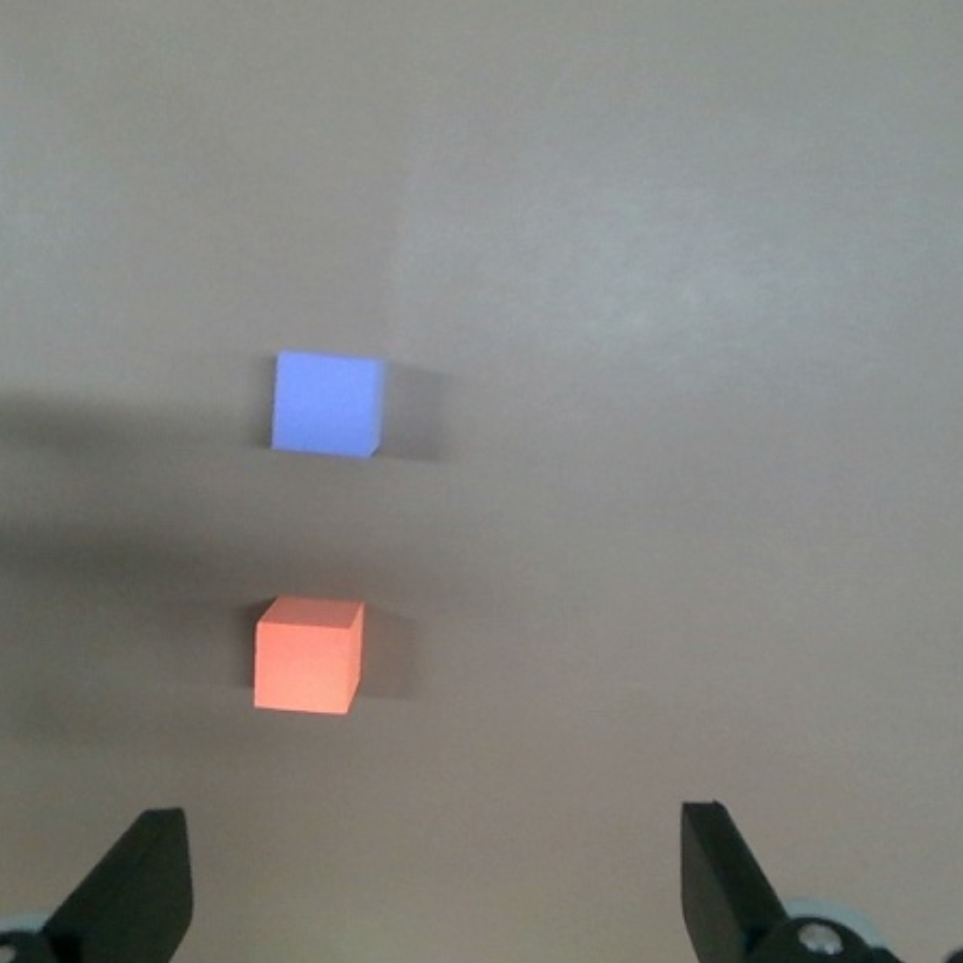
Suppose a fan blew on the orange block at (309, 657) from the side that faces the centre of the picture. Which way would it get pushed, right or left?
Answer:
left
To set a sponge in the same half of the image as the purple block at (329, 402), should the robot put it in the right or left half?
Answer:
left
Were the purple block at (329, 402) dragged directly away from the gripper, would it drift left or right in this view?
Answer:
left
